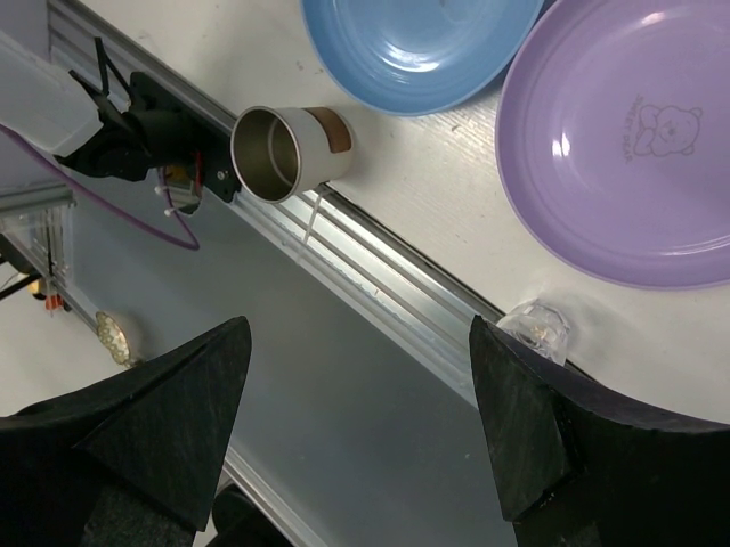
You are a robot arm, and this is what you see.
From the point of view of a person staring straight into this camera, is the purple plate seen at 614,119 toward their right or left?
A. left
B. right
A
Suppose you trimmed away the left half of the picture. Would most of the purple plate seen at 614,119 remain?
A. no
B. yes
B
